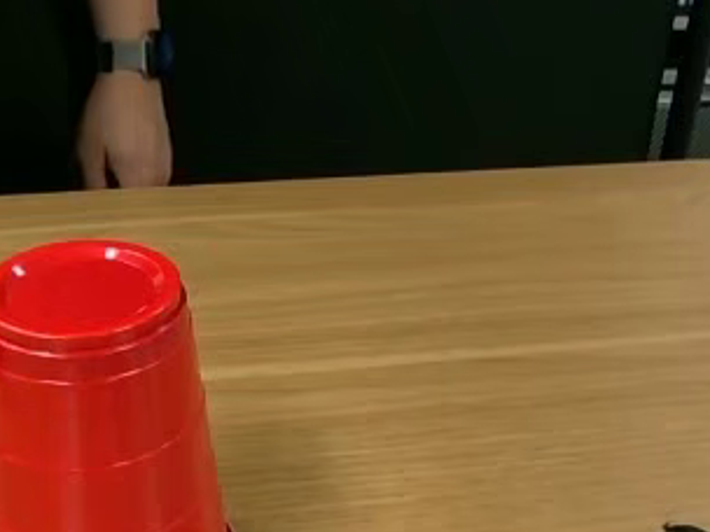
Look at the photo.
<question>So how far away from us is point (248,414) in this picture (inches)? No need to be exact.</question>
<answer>Approximately 16 inches.</answer>
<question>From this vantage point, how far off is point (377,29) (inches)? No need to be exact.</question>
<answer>Approximately 34 inches.</answer>
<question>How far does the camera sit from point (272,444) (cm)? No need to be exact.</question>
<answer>Approximately 38 centimeters.</answer>
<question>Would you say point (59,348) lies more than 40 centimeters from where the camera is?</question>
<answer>No.</answer>
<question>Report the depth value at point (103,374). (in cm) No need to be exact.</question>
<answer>Approximately 24 centimeters.</answer>
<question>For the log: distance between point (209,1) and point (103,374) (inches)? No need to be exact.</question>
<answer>Approximately 24 inches.</answer>
